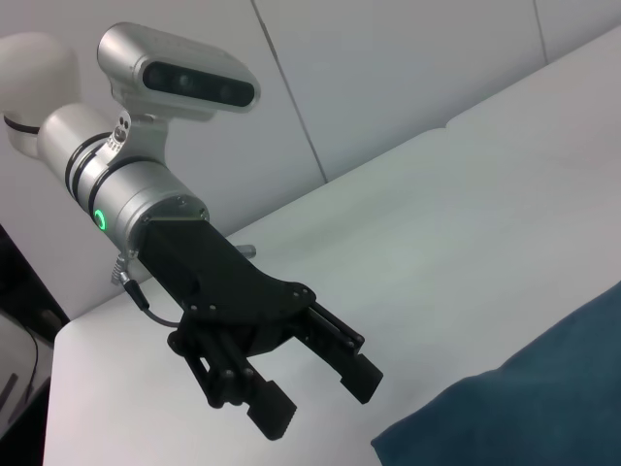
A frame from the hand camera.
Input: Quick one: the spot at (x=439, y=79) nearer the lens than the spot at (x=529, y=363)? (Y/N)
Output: N
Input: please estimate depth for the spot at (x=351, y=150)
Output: 31.4 inches
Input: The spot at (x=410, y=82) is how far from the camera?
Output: 31.3 inches
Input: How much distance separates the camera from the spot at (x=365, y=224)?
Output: 25.7 inches
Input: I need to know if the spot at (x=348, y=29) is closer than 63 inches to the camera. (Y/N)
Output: Y
